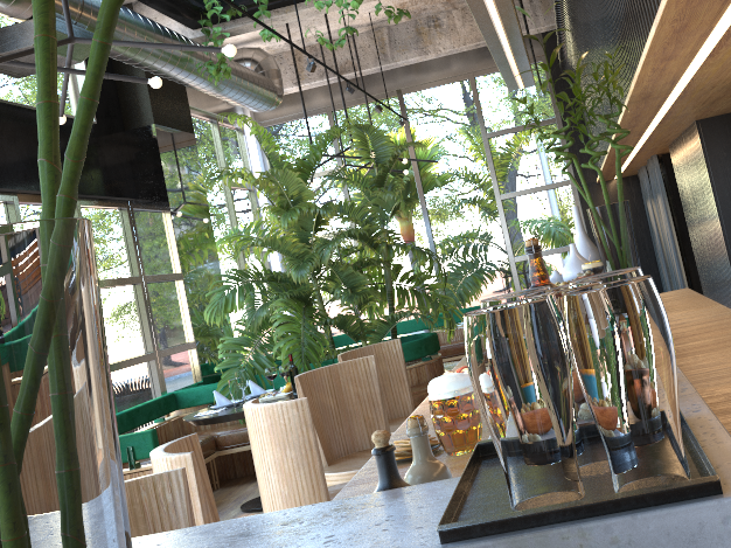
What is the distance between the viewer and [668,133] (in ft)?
23.9

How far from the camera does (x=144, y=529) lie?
2.55 m

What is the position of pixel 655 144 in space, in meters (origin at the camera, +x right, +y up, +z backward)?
(2.30, 1.02, -8.06)

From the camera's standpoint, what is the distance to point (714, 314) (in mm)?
3974

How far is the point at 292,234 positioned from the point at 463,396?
7700mm

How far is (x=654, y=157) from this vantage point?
30.9 feet

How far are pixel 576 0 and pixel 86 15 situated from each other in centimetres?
367

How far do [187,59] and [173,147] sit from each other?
1362 mm

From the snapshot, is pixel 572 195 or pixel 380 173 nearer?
pixel 380 173

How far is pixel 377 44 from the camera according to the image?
12.6m

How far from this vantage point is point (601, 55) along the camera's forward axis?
6411 mm

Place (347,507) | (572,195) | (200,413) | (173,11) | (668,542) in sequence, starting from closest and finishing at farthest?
(668,542), (347,507), (200,413), (173,11), (572,195)

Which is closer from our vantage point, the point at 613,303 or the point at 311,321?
the point at 613,303

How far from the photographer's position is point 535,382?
104cm

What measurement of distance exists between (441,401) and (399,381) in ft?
11.0

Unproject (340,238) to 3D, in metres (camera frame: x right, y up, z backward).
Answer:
(-0.22, 0.32, -9.30)

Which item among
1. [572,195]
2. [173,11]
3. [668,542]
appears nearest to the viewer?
[668,542]

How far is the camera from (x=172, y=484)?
257 centimetres

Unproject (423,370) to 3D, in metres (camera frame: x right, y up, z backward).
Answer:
(0.52, -0.85, -9.33)

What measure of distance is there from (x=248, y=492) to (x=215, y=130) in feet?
17.6

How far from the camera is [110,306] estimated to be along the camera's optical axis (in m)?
9.08

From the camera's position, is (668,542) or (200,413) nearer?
(668,542)

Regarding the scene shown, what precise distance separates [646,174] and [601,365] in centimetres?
1040
